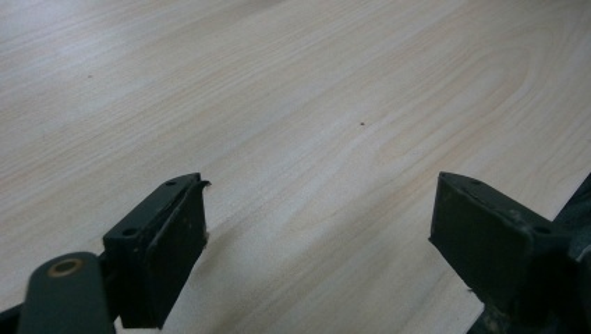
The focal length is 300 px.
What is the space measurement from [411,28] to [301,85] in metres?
0.082

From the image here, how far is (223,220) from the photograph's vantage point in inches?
4.60

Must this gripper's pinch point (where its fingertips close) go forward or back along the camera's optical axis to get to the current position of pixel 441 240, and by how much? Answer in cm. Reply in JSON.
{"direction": "back", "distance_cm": 2.3}

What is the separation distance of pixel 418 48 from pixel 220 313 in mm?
166

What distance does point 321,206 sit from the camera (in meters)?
0.122

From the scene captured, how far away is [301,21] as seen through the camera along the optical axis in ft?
0.570

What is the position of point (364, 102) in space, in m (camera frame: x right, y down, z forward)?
(0.034, -0.032, 0.149)

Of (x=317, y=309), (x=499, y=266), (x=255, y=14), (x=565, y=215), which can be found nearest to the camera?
(x=499, y=266)

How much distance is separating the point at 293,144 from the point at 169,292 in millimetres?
81

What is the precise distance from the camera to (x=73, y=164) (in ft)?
0.403

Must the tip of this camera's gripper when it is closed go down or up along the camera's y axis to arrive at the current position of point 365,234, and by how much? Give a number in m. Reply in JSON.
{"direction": "down", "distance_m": 0.019}

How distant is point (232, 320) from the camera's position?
0.101 meters

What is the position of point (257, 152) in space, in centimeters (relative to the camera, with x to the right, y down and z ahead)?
(-1.7, -0.6, 13.2)

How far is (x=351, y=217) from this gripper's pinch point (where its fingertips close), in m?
0.020

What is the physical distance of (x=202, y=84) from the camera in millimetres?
147

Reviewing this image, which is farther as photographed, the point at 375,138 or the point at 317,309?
the point at 375,138

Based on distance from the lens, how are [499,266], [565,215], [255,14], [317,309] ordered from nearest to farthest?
[499,266]
[317,309]
[565,215]
[255,14]

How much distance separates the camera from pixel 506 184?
0.438 feet

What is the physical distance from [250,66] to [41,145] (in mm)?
98

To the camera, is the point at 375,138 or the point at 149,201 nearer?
the point at 149,201

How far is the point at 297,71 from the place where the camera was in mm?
155

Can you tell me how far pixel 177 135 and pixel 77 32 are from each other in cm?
8.8

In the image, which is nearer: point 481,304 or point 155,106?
point 481,304

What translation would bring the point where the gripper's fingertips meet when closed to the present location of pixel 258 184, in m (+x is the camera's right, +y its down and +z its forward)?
(-0.025, 0.000, 0.011)

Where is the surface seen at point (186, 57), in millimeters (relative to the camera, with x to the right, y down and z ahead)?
(-56, -56, 154)

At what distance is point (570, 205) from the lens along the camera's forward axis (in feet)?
0.430
